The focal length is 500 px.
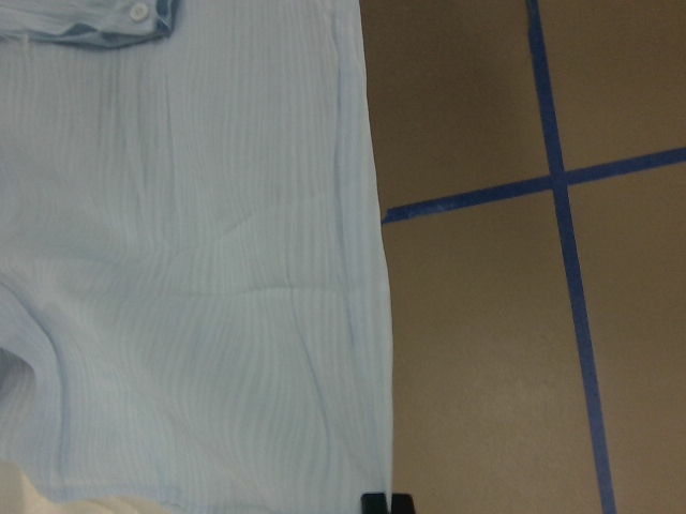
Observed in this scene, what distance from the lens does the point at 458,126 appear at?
1.125 ft

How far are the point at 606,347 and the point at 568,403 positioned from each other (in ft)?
0.159

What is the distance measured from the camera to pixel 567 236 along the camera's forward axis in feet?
1.140

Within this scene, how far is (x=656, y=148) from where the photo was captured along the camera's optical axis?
34.0 centimetres

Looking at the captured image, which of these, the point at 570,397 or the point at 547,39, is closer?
the point at 547,39

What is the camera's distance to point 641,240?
0.346 m

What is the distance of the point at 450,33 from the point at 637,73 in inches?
5.11

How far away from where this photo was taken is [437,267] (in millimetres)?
353

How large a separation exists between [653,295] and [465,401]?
5.99 inches

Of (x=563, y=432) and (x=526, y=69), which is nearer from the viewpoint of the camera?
(x=526, y=69)

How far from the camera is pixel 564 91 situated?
339mm

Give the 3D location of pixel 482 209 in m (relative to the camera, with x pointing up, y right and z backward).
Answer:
(0.032, 0.097, -0.347)

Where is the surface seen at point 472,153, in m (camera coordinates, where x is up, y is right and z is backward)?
(0.071, 0.089, -0.344)

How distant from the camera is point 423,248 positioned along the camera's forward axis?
352 mm

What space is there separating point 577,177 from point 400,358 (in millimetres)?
178

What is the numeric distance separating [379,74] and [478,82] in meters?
0.068

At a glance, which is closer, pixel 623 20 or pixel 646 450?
pixel 623 20

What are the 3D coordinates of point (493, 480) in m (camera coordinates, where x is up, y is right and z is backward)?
(-0.167, 0.111, -0.367)

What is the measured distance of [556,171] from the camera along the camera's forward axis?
344mm

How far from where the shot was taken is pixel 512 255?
350 millimetres

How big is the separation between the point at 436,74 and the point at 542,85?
2.86 inches
